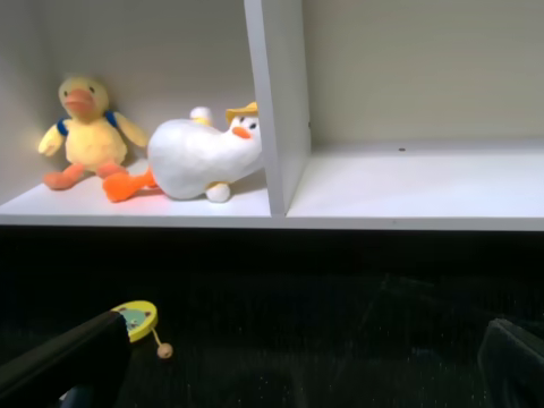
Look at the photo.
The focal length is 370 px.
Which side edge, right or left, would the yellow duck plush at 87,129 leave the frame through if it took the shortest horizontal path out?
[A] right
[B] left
B

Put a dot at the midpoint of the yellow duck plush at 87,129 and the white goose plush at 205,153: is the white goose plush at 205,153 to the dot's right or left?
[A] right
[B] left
A

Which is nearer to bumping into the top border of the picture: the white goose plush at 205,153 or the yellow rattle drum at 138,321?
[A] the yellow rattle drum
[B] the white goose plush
B

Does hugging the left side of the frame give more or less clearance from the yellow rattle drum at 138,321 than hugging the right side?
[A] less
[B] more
A

